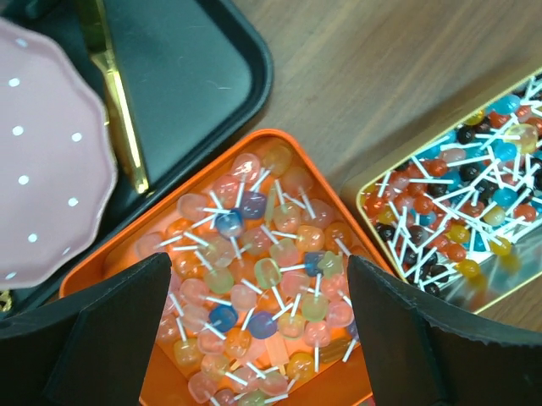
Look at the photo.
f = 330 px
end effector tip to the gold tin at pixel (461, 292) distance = 18.6 cm
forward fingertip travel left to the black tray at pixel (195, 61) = 16.2 cm
